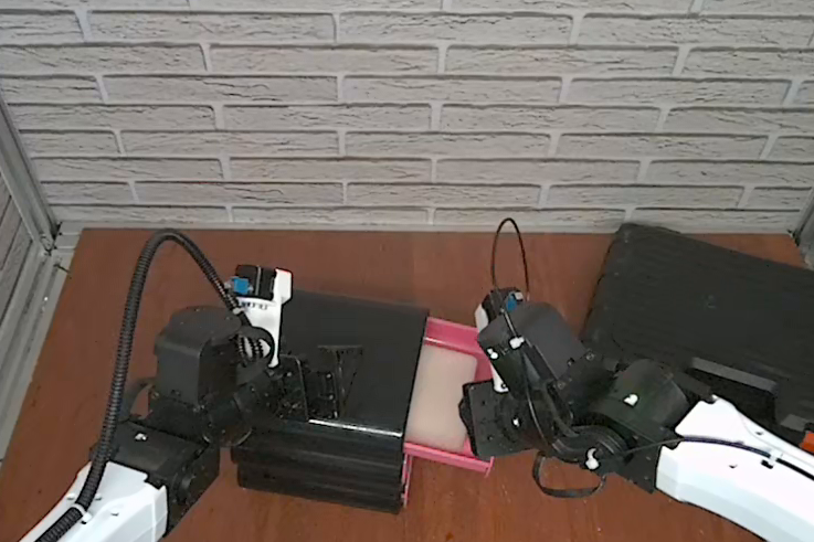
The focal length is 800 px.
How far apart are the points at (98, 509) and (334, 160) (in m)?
0.738
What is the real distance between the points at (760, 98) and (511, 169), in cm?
35.1
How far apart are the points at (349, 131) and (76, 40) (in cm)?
37.7
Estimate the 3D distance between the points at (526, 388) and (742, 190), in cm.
79.1
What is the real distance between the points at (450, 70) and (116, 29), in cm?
43.4
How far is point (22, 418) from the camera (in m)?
1.027
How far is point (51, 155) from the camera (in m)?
1.172
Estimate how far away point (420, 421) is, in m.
0.842
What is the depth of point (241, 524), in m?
0.936
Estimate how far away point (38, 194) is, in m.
1.200
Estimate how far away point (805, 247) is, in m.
1.272
